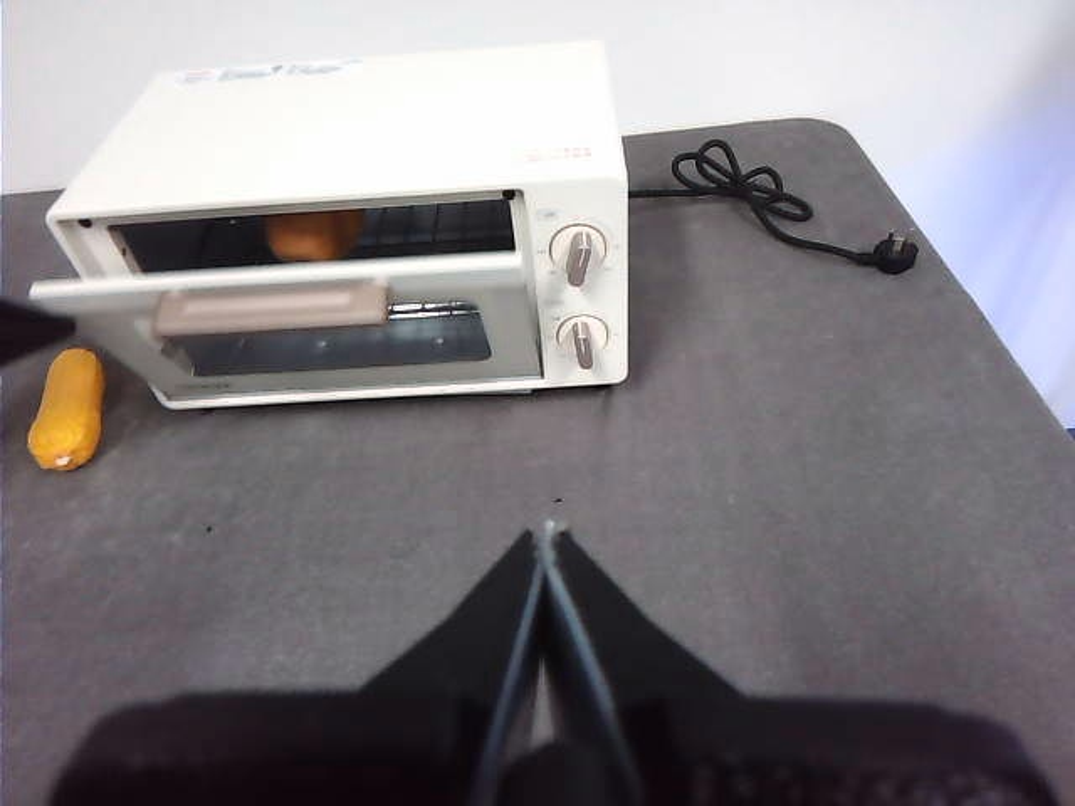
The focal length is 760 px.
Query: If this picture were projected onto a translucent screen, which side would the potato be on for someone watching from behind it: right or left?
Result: right
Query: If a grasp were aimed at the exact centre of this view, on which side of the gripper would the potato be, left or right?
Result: left
